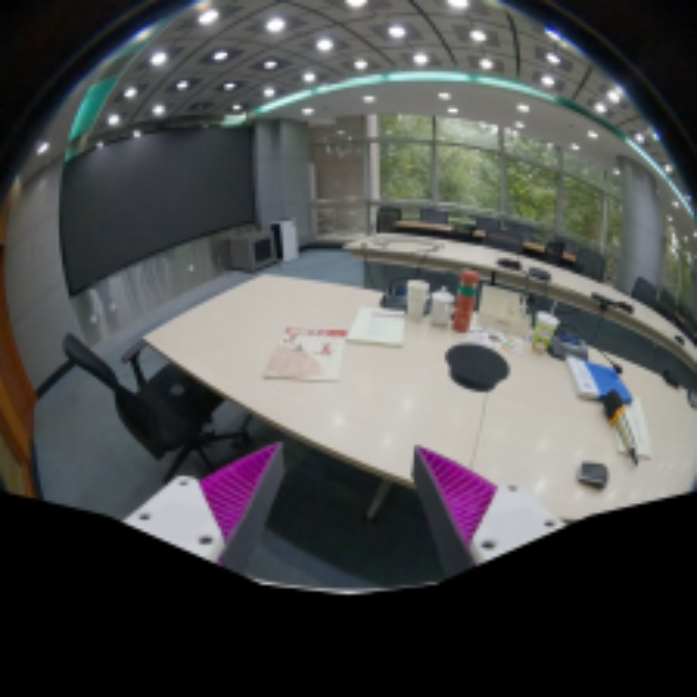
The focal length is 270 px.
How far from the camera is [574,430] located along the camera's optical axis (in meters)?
0.499

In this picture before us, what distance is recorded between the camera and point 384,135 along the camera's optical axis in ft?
14.106

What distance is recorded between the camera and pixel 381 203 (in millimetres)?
5110

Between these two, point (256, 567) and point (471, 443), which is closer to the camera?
point (471, 443)

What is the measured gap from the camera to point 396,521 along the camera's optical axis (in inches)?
40.05

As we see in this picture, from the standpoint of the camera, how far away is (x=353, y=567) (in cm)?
82.6

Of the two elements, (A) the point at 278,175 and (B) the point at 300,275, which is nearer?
(B) the point at 300,275

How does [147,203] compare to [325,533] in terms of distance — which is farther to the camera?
[147,203]

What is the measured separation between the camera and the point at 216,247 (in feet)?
13.433

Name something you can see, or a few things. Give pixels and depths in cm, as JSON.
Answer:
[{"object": "black chair", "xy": [126, 399], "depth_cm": 82.3}, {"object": "round black mat", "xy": [477, 365], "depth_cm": 76.0}, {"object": "desk", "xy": [266, 328], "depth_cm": 99.7}]

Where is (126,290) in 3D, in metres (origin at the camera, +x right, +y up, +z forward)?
(-3.207, 0.816, 2.834)

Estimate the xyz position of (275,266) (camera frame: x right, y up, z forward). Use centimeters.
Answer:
(-129.4, 143.7, 453.2)

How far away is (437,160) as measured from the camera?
4231 millimetres

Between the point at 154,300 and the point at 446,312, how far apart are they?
414.3cm

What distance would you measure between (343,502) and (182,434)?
0.778 meters

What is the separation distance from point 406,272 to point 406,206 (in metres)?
3.440

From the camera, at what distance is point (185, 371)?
0.803 m

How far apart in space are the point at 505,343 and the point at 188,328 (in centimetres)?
127.2
